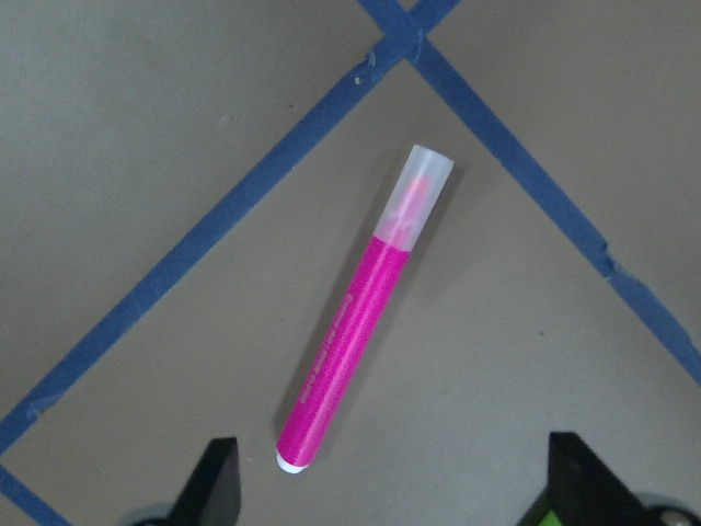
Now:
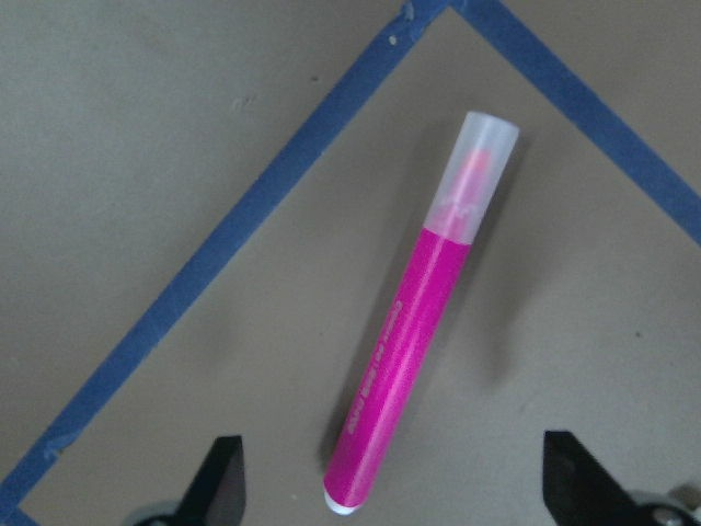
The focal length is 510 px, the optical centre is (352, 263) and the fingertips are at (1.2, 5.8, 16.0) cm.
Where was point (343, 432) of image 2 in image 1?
[296, 403]
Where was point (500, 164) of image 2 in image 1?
[437, 189]
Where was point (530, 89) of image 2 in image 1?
[465, 130]
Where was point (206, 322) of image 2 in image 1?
[183, 303]
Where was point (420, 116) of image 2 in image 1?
[375, 144]
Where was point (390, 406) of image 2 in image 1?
[337, 381]
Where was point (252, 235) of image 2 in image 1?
[229, 231]
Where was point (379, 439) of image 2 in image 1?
[326, 409]
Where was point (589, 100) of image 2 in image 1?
[511, 143]
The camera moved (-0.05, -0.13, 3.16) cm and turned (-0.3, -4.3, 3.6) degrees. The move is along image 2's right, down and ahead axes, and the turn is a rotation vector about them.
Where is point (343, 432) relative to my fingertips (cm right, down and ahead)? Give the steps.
In image 1: (296, 403)
Lens distortion: small
With the camera's turn undone = (296, 403) rotated by (0.3, 4.3, -3.6) degrees = (343, 401)
Shift in y = 401 - 432 = -31 px
Pixels from centre = 401 - 263 = 138 px
Depth = (focal length * move down - pixels from centre * move ahead) / shift = (510 * (-0.13) - 138 * 3.16) / (-31) = (-66.3 - 436.08) / (-31) = -502.38 / (-31) = 16.2 cm
Right of the camera = (x - centre x) * depth / focal length = (343 - 352) * 16.2 / 510 = -0.3 cm
Down from the camera = (y - centre y) * depth / focal length = (432 - 263) * 16.2 / 510 = 5.4 cm
Offset = (right, down, depth) - fingertips = (-0.3, 5.4, 16.2) - (1.2, 5.8, 16.0) = (-1.5, -0.4, 0.2) cm
Between the fingers? yes
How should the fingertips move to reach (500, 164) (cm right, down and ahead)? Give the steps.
In image 1: (437, 189)
Lens distortion: small
With the camera's turn undone = (437, 189) rotated by (0.3, 4.3, -3.6) degrees = (472, 179)
Shift in x = 472 - 500 = -28 px
Pixels from centre = 472 - 352 = 120 px
Depth = (focal length * move right - pixels from centre * move ahead) / shift = (510 * (-0.05) - 120 * 3.16) / (-28) = (-25.5 - 379.2) / (-28) = -404.7 / (-28) = 14.5 cm
Right of the camera = (x - centre x) * depth / focal length = (500 - 352) * 14.5 / 510 = 4.2 cm
Down from the camera = (y - centre y) * depth / focal length = (164 - 263) * 14.5 / 510 = -2.8 cm
Offset = (right, down, depth) - fingertips = (4.2, -2.8, 14.5) - (1.2, 5.8, 16.0) = (3.0, -8.6, -1.5) cm
Between the fingers? no
